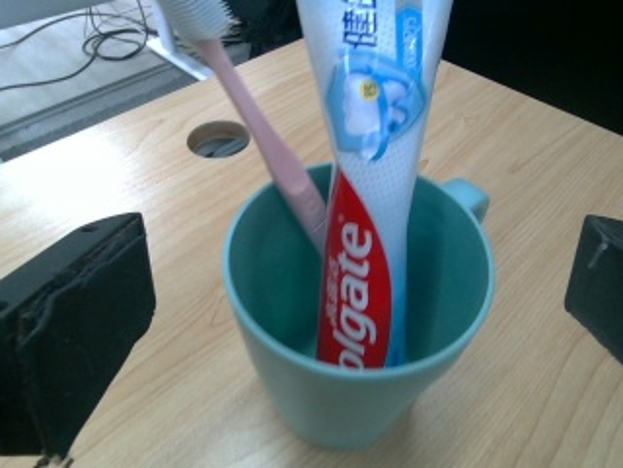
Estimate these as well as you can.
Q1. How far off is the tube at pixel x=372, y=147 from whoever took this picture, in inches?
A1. It's roughly 4.8 inches from the lens.

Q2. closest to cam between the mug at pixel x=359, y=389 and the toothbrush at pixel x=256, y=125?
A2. Going with the mug.

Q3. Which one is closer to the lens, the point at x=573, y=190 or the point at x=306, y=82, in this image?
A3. the point at x=573, y=190

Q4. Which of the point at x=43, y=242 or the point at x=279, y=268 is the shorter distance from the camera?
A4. Going with the point at x=279, y=268.

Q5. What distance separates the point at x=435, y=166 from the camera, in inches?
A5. 12.6 inches or so.

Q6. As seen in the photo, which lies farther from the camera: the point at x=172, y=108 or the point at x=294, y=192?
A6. The farther one is the point at x=172, y=108.

